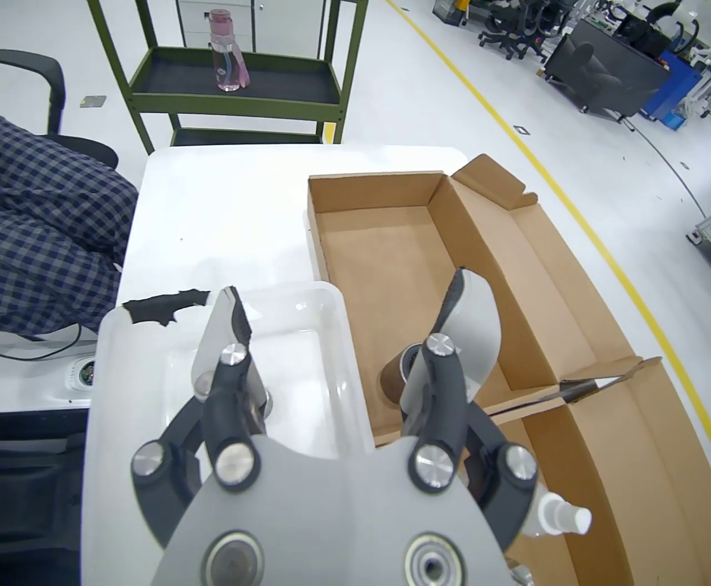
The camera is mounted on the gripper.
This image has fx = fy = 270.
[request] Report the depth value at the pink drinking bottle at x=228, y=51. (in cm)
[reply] From the viewpoint of this photo, the pink drinking bottle at x=228, y=51 is 77.3 cm away.
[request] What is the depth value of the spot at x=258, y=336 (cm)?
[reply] The range from the camera to the spot at x=258, y=336 is 30.6 cm.
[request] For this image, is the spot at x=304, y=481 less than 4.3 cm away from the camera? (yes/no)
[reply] no
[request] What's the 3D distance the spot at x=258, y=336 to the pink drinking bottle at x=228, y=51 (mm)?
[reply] In the real scene, the spot at x=258, y=336 and the pink drinking bottle at x=228, y=51 are separated by 944 mm, point to point.
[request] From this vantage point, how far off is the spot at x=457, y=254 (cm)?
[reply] The estimated depth of the spot at x=457, y=254 from the camera is 38.9 cm.
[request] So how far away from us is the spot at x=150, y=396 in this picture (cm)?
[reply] The range from the camera to the spot at x=150, y=396 is 25.7 cm.
